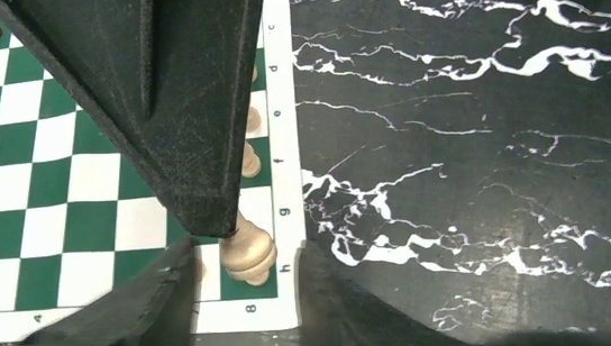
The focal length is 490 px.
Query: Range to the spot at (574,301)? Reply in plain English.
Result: The spot at (574,301) sits about 29cm away.
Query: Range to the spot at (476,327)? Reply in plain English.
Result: The spot at (476,327) sits about 29cm away.
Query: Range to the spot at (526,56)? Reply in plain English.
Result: The spot at (526,56) sits about 35cm away.
